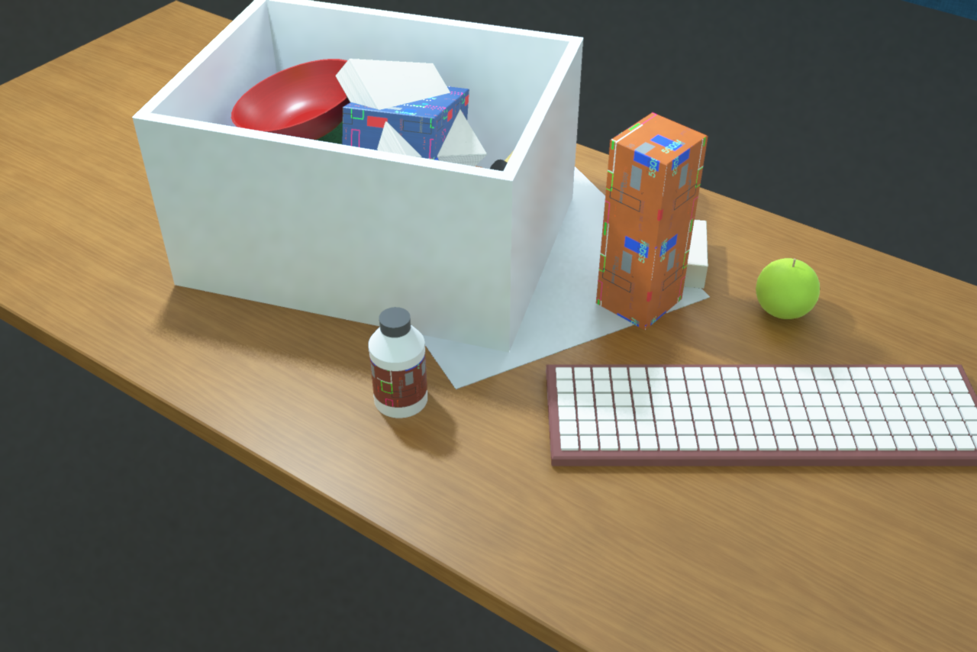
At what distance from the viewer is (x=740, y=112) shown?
3.152 meters

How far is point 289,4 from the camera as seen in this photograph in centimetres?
128.1

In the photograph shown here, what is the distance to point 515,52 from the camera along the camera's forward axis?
123.5 cm

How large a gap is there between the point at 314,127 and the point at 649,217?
1.209ft

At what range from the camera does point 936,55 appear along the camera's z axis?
11.213ft

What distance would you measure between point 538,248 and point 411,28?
0.307m

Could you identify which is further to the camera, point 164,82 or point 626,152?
point 164,82

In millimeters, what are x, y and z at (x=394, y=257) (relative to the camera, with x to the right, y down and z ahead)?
(-97, -71, 1104)

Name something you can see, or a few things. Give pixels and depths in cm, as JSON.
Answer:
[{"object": "bottle", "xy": [398, 365], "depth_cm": 102.5}, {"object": "box", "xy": [649, 217], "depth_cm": 107.9}]

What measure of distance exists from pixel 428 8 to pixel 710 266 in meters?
2.655

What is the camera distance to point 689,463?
3.354 ft

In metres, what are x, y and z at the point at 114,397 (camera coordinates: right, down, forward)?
(-0.796, 0.152, 2.274)

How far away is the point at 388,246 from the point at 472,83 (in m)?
0.290

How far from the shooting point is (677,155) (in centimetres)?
104.0

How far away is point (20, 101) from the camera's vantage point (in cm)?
154.0

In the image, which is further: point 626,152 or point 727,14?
point 727,14

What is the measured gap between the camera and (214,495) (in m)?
2.076

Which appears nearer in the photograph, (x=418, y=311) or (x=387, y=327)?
(x=387, y=327)
